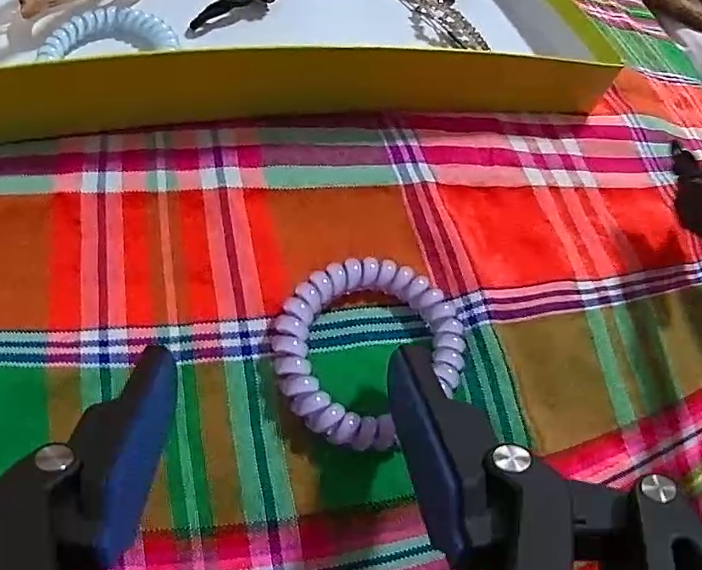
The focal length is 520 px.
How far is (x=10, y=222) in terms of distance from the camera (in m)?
0.125

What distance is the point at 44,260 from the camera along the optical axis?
0.124 metres

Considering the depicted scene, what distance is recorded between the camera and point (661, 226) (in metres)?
0.203

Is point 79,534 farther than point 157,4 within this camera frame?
No

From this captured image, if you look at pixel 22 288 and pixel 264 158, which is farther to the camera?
pixel 264 158

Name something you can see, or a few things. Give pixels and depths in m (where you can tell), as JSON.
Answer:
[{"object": "lilac coil hair tie", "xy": [364, 352]}, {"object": "blue coil tie", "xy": [110, 32]}, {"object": "yellow-green tray", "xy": [254, 81], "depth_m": 0.149}]

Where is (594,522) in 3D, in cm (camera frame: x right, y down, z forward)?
(4.1, 3.9, 7.2)

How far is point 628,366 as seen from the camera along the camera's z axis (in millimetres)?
163

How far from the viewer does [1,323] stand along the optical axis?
0.113 meters

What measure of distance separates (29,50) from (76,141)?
5.7cm

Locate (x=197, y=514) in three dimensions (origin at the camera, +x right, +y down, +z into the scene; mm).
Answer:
(-33, 54, 109)

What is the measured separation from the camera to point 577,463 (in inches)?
5.54

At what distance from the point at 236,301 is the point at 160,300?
0.020 meters

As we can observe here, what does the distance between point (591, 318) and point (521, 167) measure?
6.4 cm

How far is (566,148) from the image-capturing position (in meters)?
0.208

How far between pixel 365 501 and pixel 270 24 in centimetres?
17.9

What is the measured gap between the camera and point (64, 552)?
6.0 centimetres

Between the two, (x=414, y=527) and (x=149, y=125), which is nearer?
(x=414, y=527)
